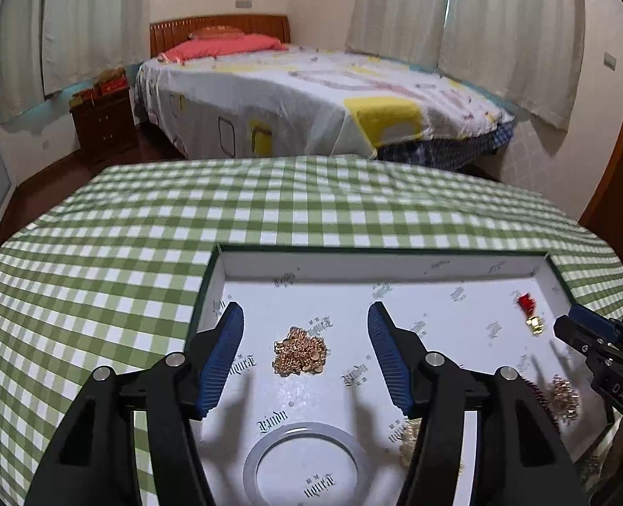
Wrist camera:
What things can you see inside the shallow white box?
Piles of small metallic pieces, a red and gold piece, a grey ring

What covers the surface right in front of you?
A green and white checkered cloth

Say the depth of the bed at (306, 102). A rough figure will do.
415 mm

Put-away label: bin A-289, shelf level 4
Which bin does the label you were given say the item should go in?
Bin A-289

The spot at (391, 452) or the spot at (240, 196): which one is farther away from the camera?
The spot at (240, 196)

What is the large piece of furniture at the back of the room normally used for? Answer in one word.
Sleeping

